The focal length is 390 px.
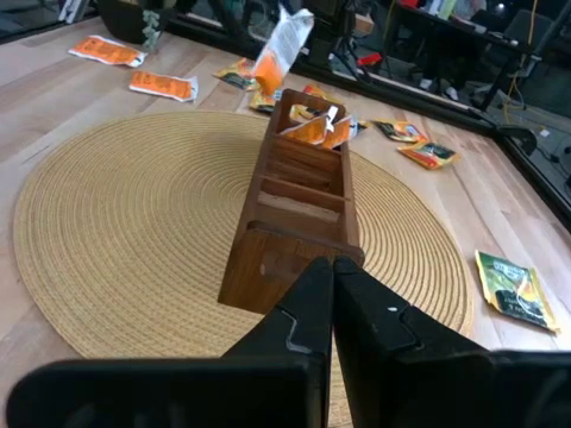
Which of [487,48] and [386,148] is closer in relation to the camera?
[386,148]

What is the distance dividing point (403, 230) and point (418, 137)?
0.271 meters

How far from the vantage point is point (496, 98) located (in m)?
4.587

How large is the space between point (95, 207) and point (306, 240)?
0.163m

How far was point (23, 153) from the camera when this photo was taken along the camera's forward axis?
310mm

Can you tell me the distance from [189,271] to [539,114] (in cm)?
540.5

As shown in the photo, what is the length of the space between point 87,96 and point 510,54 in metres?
4.429

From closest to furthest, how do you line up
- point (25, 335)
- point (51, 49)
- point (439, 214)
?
point (25, 335) → point (439, 214) → point (51, 49)

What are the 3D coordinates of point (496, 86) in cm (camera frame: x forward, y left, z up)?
(415.3, -234.8, 142.1)

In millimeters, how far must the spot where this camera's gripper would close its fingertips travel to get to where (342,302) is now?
24

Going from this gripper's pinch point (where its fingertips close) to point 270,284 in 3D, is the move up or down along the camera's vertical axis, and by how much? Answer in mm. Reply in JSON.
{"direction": "down", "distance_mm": 24}

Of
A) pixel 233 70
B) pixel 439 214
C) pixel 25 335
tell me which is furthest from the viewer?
pixel 233 70

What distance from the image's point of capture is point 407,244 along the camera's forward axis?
349 millimetres

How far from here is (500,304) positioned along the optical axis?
315 millimetres

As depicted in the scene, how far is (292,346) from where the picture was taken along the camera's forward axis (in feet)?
0.196

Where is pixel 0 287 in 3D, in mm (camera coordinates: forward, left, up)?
(215, 155, -40)

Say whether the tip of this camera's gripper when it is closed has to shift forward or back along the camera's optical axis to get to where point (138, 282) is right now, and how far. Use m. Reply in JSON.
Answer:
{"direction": "forward", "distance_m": 0.131}

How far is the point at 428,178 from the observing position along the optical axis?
19.11 inches

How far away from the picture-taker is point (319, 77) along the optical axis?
0.691 metres

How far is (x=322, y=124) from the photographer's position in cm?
35.8

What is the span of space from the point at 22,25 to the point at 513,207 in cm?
67.0

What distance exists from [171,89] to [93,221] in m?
0.262

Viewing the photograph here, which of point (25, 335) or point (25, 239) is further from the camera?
point (25, 239)

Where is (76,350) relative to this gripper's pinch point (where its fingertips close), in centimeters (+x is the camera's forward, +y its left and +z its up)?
(8.9, 12.0, -5.1)

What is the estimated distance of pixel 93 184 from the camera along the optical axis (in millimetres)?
301

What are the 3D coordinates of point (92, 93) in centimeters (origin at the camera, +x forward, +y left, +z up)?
(42.2, 20.8, 13.0)

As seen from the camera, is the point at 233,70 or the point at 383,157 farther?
the point at 233,70
